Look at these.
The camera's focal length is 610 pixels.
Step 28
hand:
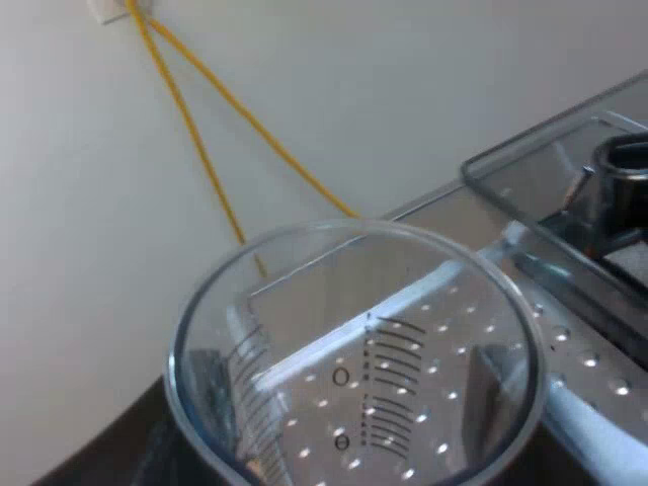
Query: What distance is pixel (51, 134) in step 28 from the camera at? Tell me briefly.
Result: Depth: 837 mm.
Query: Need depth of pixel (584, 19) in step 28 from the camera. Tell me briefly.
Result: Estimated at 1108 mm.
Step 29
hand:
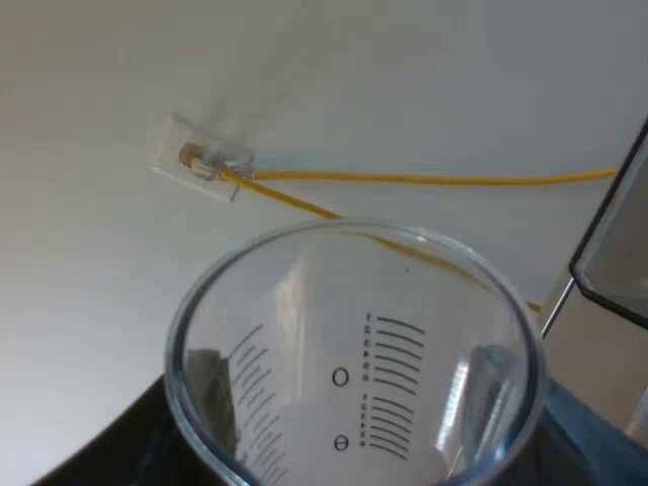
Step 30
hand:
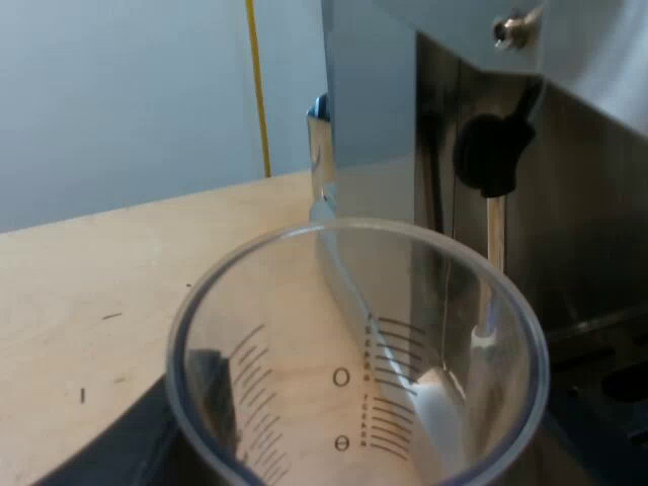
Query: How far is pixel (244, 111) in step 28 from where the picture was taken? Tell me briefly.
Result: Depth: 915 mm.
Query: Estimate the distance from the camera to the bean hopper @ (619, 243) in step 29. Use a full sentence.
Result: The camera is 188 mm from the bean hopper @ (619, 243) in step 29.
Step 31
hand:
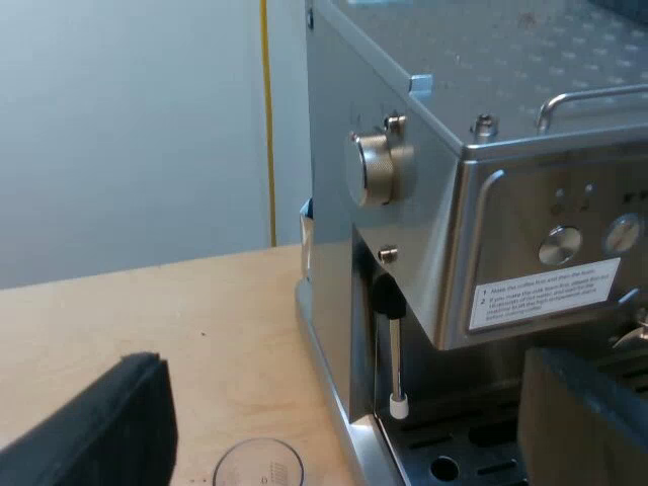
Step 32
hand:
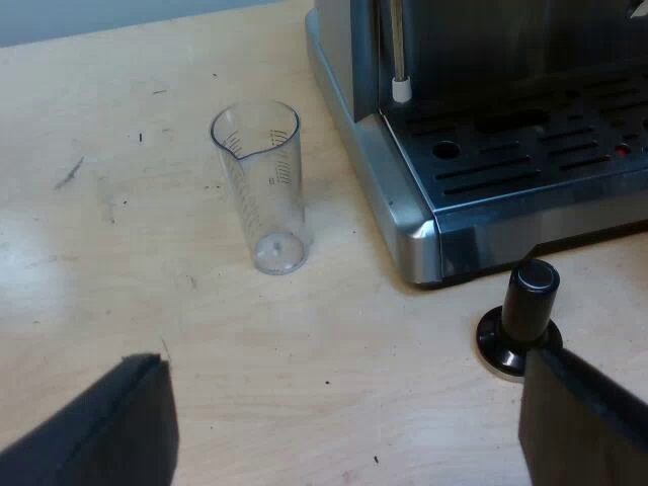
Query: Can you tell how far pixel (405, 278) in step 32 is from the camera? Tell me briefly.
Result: Somewhere near 400 mm.
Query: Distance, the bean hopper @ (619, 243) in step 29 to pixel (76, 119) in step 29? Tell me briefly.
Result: 730 mm
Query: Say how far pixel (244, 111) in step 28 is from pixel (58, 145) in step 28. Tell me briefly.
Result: ~261 mm
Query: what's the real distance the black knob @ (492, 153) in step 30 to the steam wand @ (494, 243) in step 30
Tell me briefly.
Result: Around 36 mm, point to point.
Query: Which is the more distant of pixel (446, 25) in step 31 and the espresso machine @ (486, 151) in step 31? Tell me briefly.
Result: That would be pixel (446, 25) in step 31.
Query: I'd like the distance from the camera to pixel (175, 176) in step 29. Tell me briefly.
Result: I'd estimate 811 mm.
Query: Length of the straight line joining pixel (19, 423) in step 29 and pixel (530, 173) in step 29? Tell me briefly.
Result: About 797 mm apart.
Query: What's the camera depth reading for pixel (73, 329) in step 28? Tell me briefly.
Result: Estimated at 994 mm.
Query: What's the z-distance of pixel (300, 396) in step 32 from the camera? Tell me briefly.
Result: The camera is 365 mm from pixel (300, 396) in step 32.
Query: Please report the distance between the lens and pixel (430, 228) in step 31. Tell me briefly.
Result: Its depth is about 257 mm.
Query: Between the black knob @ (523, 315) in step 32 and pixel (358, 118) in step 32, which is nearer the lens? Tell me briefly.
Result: I'd say the black knob @ (523, 315) in step 32.
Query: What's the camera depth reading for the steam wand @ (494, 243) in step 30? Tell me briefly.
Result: Estimated at 239 mm.
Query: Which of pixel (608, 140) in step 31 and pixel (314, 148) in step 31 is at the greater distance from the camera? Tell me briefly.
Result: My answer is pixel (314, 148) in step 31.
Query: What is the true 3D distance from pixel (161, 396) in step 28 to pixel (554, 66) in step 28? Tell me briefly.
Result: Roughly 1191 mm in a straight line.
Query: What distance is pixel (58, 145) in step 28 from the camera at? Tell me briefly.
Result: 847 mm from the camera.
